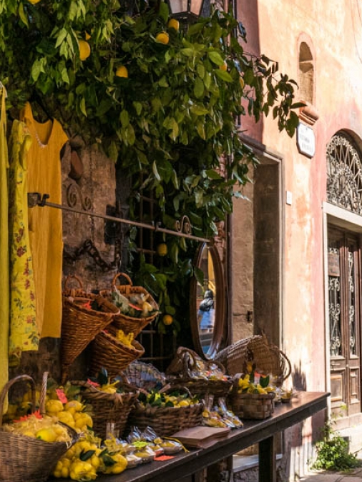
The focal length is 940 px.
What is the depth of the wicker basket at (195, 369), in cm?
505.5
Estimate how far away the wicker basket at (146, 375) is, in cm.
479.7
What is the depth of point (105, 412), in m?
3.885
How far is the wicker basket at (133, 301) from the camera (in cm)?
449.0
